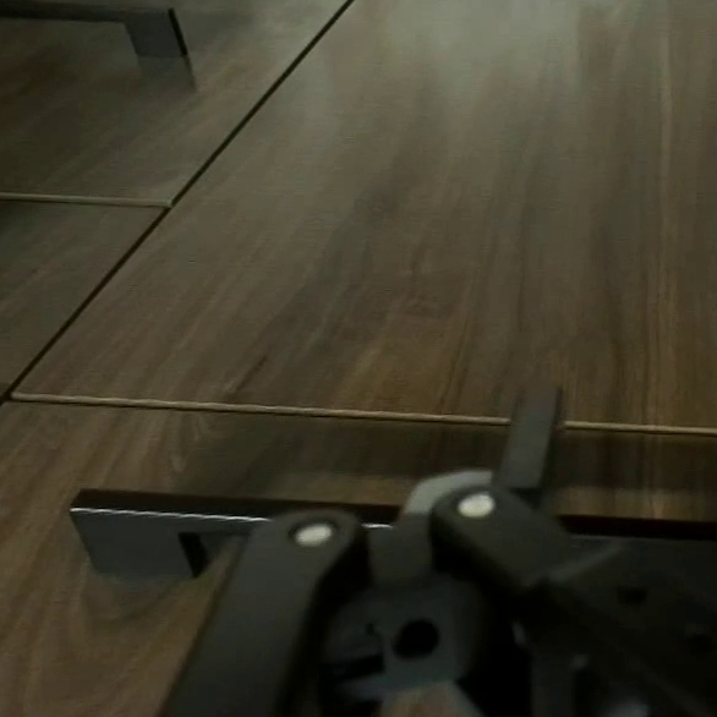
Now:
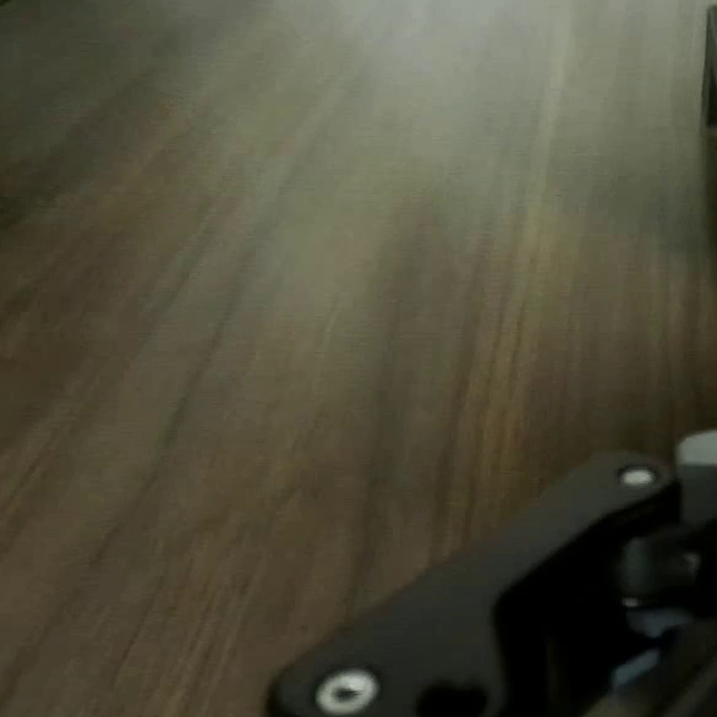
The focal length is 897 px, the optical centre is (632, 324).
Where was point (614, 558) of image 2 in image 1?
on the gripper
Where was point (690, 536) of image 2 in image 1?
on the gripper
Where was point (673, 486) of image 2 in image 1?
on the gripper
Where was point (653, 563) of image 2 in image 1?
on the gripper
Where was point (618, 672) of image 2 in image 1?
on the gripper
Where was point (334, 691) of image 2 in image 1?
on the gripper
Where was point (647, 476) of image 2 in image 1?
on the gripper
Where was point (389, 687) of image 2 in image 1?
on the gripper
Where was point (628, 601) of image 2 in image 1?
on the gripper
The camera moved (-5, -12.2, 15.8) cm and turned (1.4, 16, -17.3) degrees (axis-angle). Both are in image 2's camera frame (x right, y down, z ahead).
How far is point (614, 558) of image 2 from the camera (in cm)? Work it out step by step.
Same point in image 1: it moves with the camera, so can't triangulate
Depth by eye ~ 11.0 cm
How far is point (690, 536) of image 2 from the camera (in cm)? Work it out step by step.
Same point in image 1: it moves with the camera, so can't triangulate
Depth by eye ~ 12.0 cm
